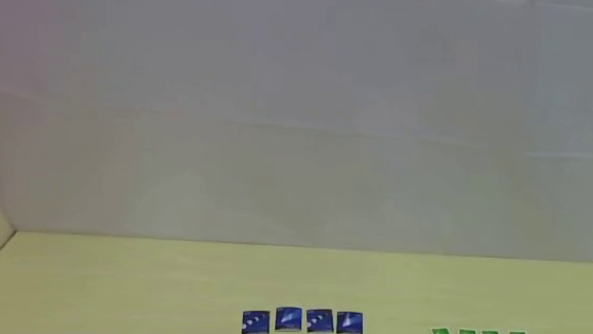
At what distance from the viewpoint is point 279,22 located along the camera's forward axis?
0.538 m

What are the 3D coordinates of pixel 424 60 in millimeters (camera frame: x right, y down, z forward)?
(142, -129, 555)

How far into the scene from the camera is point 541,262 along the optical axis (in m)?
0.703

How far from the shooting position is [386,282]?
661 mm

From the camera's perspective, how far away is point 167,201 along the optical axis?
64.7 cm

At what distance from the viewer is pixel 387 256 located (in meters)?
0.710

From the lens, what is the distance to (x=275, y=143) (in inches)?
23.65

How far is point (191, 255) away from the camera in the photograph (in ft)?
2.317

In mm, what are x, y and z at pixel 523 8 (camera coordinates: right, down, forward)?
(244, -189, 535)

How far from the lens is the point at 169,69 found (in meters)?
0.561

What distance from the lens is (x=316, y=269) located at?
0.682 meters
